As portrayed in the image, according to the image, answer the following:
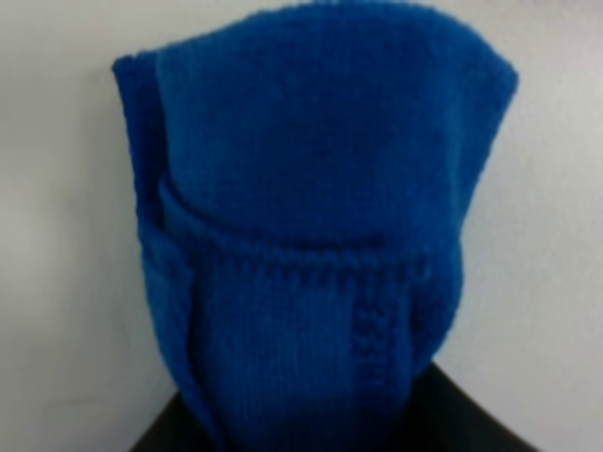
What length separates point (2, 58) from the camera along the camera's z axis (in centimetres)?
12.7

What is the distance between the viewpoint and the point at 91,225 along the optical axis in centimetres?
13.4

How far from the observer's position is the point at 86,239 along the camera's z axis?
0.134 meters

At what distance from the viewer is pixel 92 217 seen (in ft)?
0.438

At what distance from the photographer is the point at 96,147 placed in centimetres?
13.1

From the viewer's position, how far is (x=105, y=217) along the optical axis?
0.438 ft

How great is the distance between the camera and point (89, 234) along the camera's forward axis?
134mm

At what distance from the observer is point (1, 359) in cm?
13.8

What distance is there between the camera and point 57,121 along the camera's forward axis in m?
0.130
